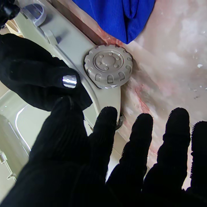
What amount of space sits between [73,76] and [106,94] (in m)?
0.07

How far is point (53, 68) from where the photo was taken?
0.16 m

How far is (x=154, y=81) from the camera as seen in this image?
18.5 cm

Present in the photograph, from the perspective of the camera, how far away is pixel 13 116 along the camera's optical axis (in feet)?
1.72

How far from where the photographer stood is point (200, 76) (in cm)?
13.1

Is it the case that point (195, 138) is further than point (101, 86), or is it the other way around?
point (101, 86)

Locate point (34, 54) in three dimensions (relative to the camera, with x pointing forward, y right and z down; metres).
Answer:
(0.195, -0.084, -0.060)

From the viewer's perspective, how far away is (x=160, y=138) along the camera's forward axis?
259 mm

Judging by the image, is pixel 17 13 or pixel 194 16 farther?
pixel 17 13

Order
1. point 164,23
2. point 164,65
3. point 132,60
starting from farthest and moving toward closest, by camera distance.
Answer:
point 132,60, point 164,65, point 164,23

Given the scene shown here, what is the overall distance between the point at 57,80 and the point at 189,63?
11.9cm

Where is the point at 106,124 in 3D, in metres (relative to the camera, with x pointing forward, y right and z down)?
(0.134, 0.003, 0.018)

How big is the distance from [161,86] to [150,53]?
0.04 metres

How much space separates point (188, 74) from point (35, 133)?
0.48 metres

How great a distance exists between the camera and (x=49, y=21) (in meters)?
0.20

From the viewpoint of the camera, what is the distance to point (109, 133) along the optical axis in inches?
5.12

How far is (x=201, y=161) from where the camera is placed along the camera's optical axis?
0.10 metres

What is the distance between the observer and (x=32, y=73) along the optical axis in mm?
159

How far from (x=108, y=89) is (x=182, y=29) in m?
0.10

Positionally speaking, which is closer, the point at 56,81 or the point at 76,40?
the point at 56,81

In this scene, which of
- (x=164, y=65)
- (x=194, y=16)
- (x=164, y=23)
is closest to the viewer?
(x=194, y=16)

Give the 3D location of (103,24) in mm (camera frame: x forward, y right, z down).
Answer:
(152, 0, -76)

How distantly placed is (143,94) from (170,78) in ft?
0.21
